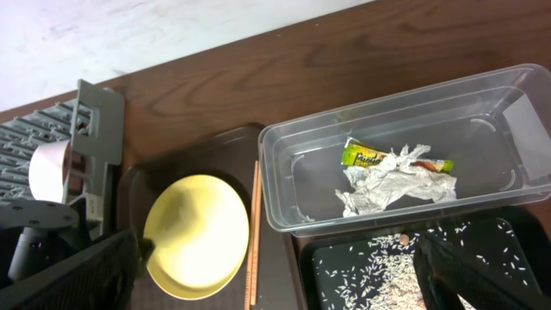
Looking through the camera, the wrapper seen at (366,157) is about 0.38 meters away.
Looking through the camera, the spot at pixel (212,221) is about 0.44 meters away.
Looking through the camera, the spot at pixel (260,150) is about 0.35 meters away.
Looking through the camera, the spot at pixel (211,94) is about 0.53 meters away.
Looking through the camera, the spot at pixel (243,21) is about 0.51 meters away.
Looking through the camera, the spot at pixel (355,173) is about 0.39 meters away.
